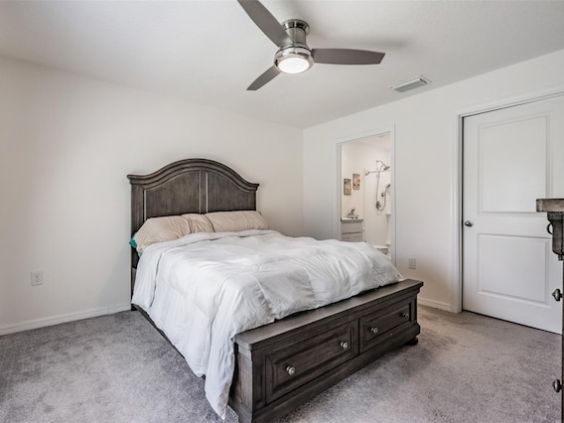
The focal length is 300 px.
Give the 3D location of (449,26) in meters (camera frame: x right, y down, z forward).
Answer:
(1.17, -1.30, 2.16)

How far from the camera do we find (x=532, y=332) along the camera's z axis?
2.64m

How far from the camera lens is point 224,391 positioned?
55.9 inches

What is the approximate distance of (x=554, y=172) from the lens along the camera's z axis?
263cm

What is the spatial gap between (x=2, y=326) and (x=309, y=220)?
3.71m

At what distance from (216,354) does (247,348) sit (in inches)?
7.8

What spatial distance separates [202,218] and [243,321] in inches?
78.9

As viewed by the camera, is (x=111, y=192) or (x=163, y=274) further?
(x=111, y=192)

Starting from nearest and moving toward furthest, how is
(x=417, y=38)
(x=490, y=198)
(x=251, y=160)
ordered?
1. (x=417, y=38)
2. (x=490, y=198)
3. (x=251, y=160)

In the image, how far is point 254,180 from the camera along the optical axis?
4222 mm

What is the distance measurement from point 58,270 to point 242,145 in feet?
8.28

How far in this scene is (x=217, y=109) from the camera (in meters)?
3.81

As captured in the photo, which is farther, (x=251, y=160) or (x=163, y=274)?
(x=251, y=160)

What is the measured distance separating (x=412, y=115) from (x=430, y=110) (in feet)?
0.64

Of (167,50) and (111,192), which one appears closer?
(167,50)

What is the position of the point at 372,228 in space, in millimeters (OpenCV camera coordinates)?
(1737, 334, 5878)

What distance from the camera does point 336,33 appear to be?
220 centimetres

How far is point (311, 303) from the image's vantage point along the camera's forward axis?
1.77m

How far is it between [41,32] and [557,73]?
4.03 meters

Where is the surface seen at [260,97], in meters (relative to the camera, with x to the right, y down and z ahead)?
(-0.25, -1.31, 3.47)

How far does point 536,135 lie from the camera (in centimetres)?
272

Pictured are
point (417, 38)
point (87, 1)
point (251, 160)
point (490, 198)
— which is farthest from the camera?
point (251, 160)

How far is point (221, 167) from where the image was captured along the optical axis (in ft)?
12.2
